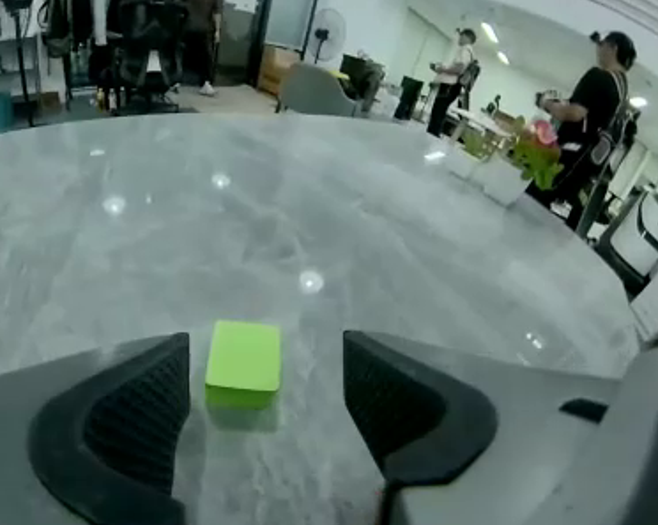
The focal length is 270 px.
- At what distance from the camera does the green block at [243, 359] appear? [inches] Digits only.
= 4.3
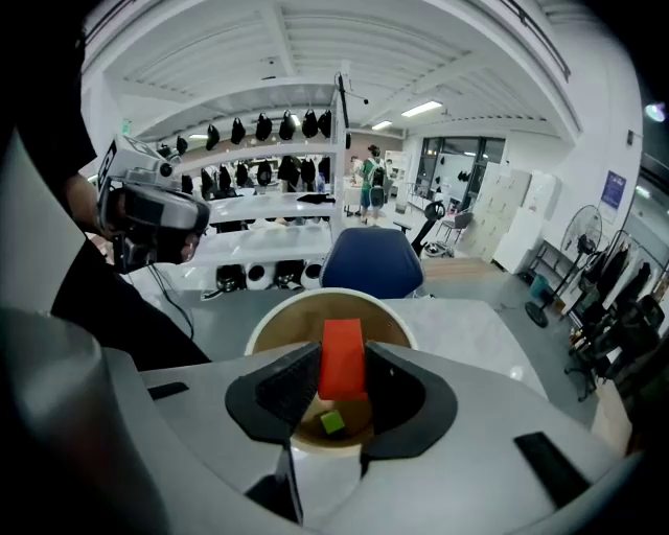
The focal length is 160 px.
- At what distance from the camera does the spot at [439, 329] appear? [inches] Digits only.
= 14.4
